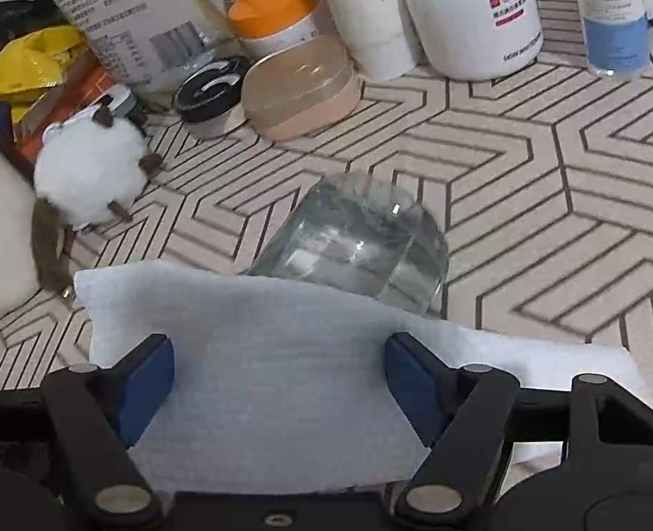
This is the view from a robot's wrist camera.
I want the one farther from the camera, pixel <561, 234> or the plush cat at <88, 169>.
My answer is the plush cat at <88, 169>.

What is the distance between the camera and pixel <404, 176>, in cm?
It's roughly 25.0 centimetres from the lens.

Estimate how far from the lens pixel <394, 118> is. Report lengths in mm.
Pixel <394, 118> sits about 281 millimetres away.

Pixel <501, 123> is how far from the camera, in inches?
It's about 9.7 inches away.

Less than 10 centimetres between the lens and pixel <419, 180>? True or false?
False

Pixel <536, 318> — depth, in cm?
The camera is 18.0 centimetres from pixel <536, 318>.

